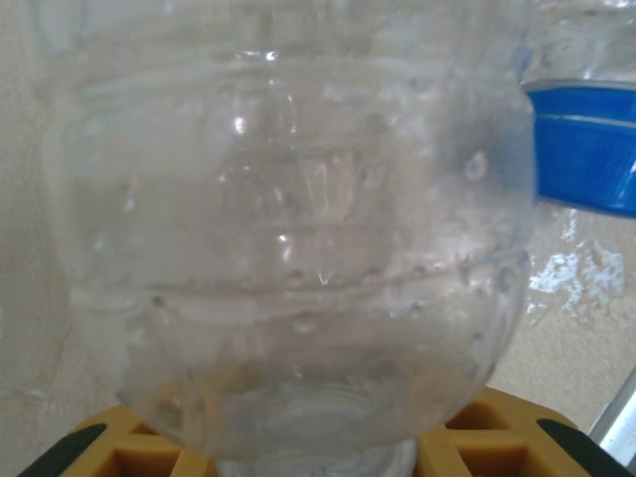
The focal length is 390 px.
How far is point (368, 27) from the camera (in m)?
0.085
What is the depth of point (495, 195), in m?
0.088
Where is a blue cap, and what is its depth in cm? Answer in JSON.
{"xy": [586, 118], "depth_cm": 6.3}
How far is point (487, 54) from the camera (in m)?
0.085
